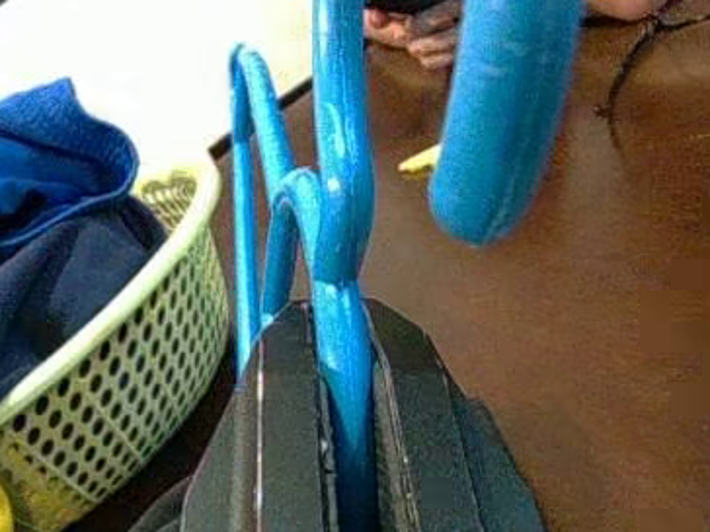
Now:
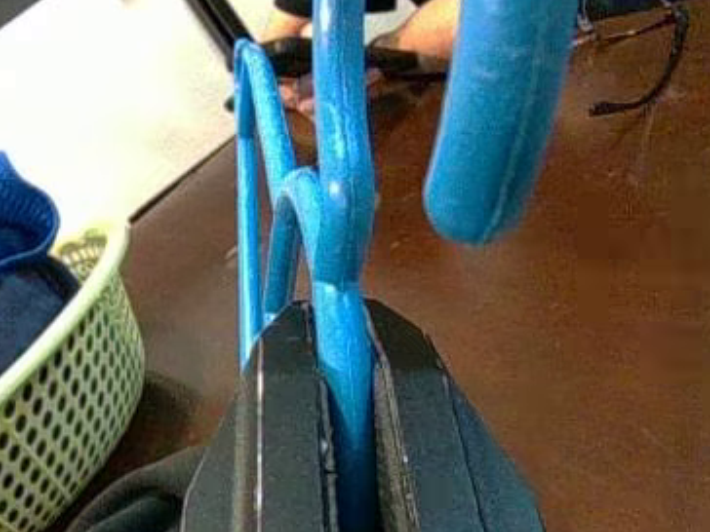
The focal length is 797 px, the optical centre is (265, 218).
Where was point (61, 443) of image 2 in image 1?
[137, 405]
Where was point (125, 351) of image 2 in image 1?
[210, 309]
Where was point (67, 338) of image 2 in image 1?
[150, 294]
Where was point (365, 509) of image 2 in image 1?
on the gripper
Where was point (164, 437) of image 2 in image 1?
hidden
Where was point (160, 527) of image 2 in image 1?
out of view
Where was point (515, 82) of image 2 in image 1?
on the gripper
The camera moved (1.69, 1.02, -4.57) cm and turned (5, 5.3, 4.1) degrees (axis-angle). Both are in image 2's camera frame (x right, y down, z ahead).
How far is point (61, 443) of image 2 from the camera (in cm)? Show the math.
In image 1: (137, 405)
Lens distortion: small
Corrected for the turn = (137, 405) rotated by (-5, -5.3, -4.1) degrees = (73, 496)
Disparity in y = 496 - 443 = 53 px
Pixels from centre = 496 - 218 = 278 px
Depth = (focal length * move down - pixels from centre * move ahead) / disparity = (797 * 1.02 - 278 * (-4.57)) / 53 = (812.94 - (-1270.46)) / 53 = 2083.4 / 53 = 39.3 cm
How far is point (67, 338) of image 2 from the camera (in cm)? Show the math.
In image 1: (150, 294)
Lens distortion: small
Corrected for the turn = (150, 294) rotated by (-5, -5.3, -4.1) degrees = (80, 378)
Disparity in y = 378 - 338 = 40 px
Pixels from centre = 378 - 218 = 160 px
Depth = (focal length * move down - pixels from centre * move ahead) / disparity = (797 * 1.02 - 160 * (-4.57)) / 40 = (812.94 - (-731.2)) / 40 = 1544.14 / 40 = 38.6 cm
